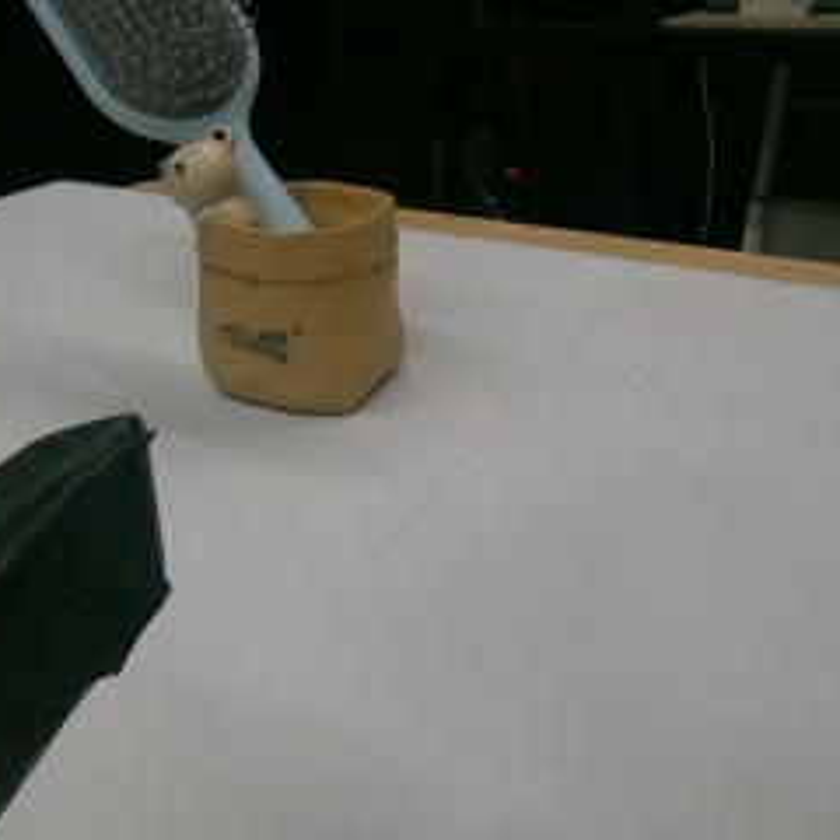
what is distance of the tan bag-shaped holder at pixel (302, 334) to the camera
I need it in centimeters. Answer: The camera is 28.6cm from the tan bag-shaped holder at pixel (302, 334).
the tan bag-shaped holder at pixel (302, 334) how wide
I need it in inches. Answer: 3.1in, roughly.
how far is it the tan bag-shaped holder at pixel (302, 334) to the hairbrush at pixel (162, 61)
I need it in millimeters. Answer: Around 117mm, point to point.
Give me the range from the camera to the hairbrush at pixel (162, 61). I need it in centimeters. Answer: I'd say 28.7cm.
